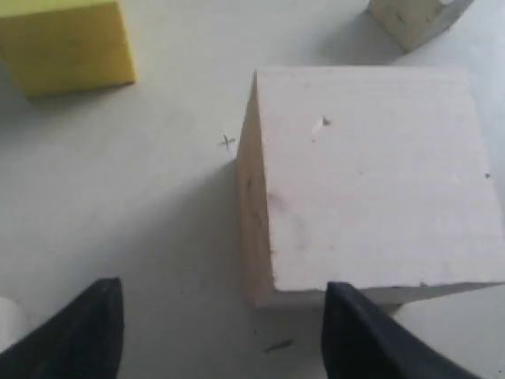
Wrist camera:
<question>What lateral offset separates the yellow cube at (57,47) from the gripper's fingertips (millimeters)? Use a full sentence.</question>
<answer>Centering the tool tip on the yellow cube at (57,47) calls for a sideways translation of 79 mm left.</answer>
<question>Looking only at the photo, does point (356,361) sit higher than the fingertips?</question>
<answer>No.</answer>
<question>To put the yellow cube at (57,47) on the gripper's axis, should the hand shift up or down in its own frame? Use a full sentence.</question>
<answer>To aim directly at the yellow cube at (57,47), the end effector must shift, in its own frame, up.</answer>
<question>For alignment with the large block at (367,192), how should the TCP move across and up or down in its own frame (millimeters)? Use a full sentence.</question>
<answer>In the gripper's frame, pointing the fingers straight at the large block at (367,192) calls for a shift of 45 mm right and 22 mm up.</answer>
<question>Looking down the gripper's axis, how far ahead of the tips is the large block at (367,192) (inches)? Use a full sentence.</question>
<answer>Projected onto the approach axis, the distance from the fingertips to the large block at (367,192) comes to 1.4 in.</answer>
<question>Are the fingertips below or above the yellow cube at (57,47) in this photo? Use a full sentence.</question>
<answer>The fingertips appear below the yellow cube at (57,47) in the photo.</answer>
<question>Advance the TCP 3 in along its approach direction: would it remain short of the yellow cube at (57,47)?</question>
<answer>Yes.</answer>
